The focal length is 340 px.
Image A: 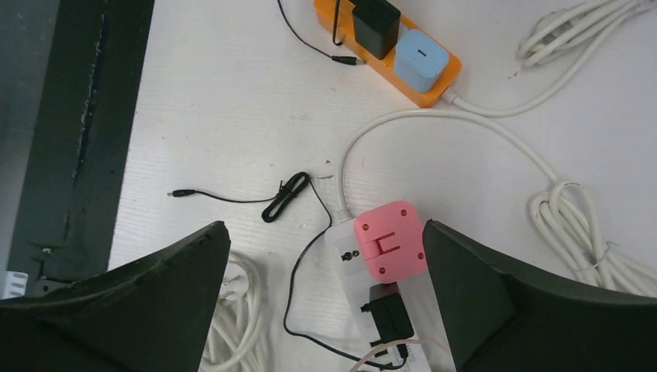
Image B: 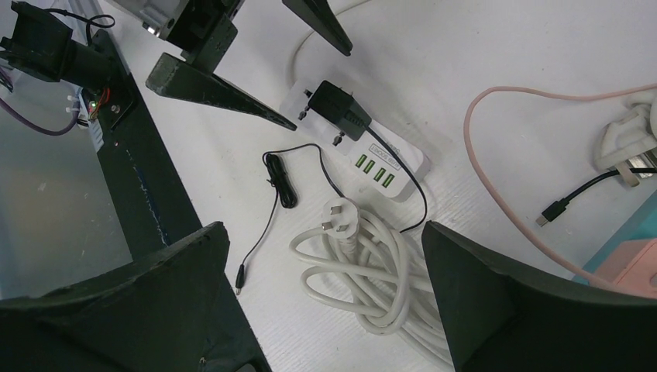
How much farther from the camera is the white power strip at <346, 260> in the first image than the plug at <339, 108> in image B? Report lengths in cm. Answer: 4.6 cm
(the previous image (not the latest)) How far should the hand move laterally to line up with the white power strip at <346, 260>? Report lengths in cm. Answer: right: 1.7 cm
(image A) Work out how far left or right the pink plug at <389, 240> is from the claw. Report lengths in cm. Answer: right: 5.3 cm
